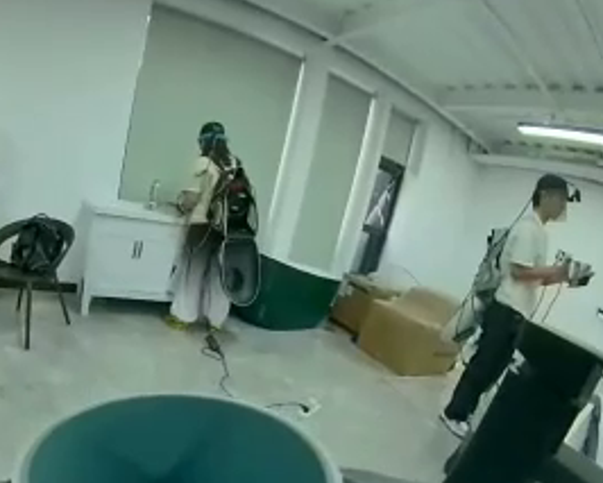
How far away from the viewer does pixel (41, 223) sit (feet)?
Around 5.2 ft.
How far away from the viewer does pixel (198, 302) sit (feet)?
Around 7.4 ft.
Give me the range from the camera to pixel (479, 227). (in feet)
Around 17.0 ft.
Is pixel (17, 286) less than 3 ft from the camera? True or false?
False.
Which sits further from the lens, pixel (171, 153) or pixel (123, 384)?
Pixel (171, 153).
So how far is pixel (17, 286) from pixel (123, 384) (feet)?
Around 4.6 ft.
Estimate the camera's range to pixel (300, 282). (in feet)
Around 9.3 ft.
